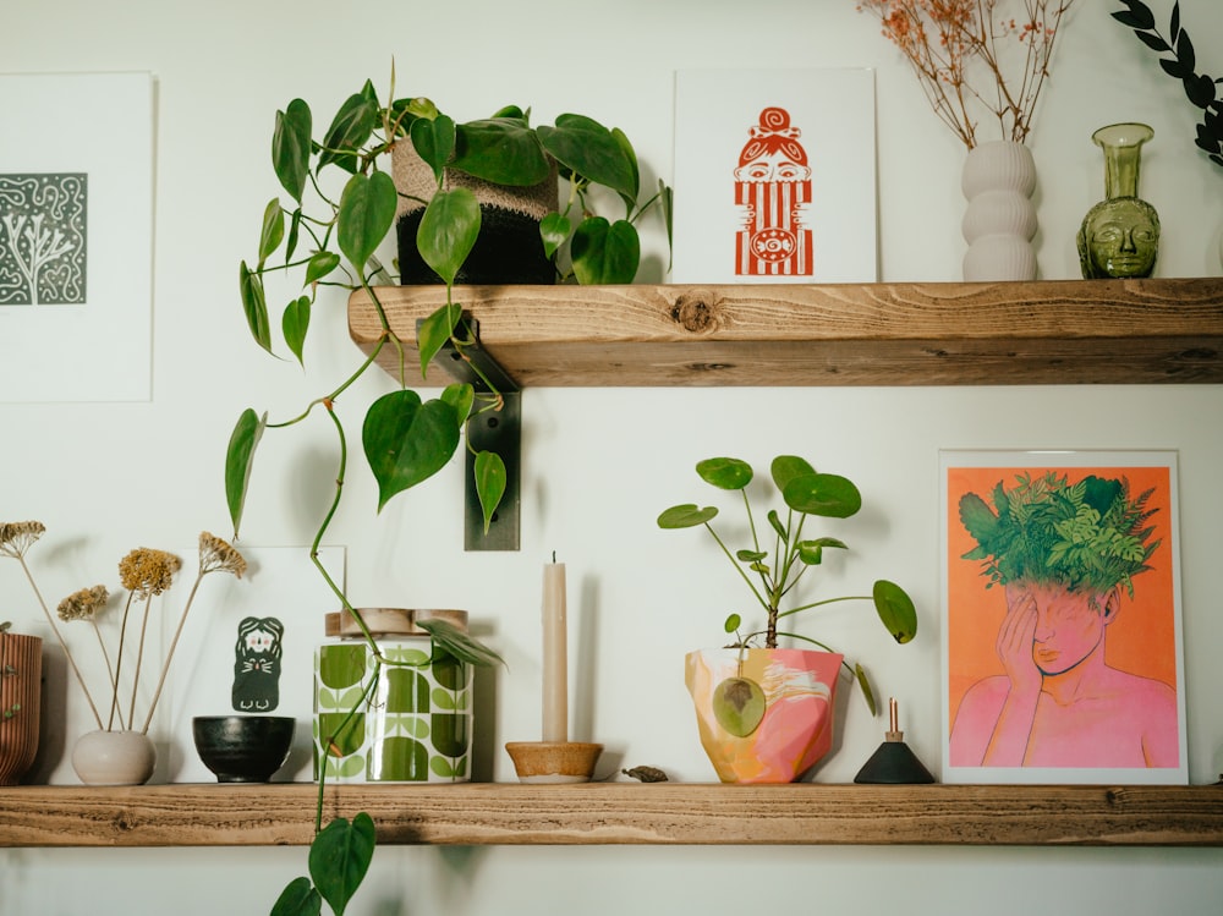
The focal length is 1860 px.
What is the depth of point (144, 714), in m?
1.78
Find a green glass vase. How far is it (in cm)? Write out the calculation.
Location: (1120, 210)
Opposite edges: (1115, 277), (1125, 124)
Size in pixels = sqrt((1125 - 1115)**2 + (277 - 124)**2) = 153 px
Physical size ~ 13.9 cm
Depth = focal length * physical size / size in pixels = 1860 * 13.9 / 153 = 169.0 cm
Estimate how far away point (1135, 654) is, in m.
1.73
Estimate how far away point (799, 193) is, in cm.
178.6
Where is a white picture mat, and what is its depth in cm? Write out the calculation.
Location: (1178, 641)
Opposite edges: (1063, 450), (1070, 783)
Size in pixels = sqrt((1070 - 1063)**2 + (783 - 450)**2) = 333 px
Physical size ~ 31.3 cm
Depth = focal length * physical size / size in pixels = 1860 * 31.3 / 333 = 174.8 cm
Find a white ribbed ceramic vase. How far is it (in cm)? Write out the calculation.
Location: (999, 212)
Opposite edges: (999, 141), (999, 279)
Size in pixels = 279 - 141 = 138 px
Physical size ~ 12.9 cm
Depth = focal length * physical size / size in pixels = 1860 * 12.9 / 138 = 173.9 cm
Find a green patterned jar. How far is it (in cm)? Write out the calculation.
Location: (391, 701)
Opposite edges: (358, 609), (420, 782)
Size in pixels = sqrt((420 - 358)**2 + (782 - 609)**2) = 184 px
Physical size ~ 16.1 cm
Depth = focal length * physical size / size in pixels = 1860 * 16.1 / 184 = 162.8 cm
